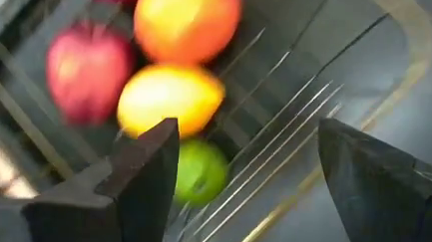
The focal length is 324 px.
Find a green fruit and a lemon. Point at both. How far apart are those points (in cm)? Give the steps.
Green fruit: pixel (201, 171), depth: about 22.7 cm
Lemon: pixel (171, 98), depth: about 23.0 cm
Offset in the image plane: about 5.6 cm
Depth offset = 23.0 - 22.7 = 0.3 cm
Total distance = sqrt(offset in the image plane^2 + depth offset^2) = sqrt(5.6^2 + 0.3^2) = 5.6 cm
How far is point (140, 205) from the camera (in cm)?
7.0
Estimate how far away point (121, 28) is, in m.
0.30
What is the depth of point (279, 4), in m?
0.28
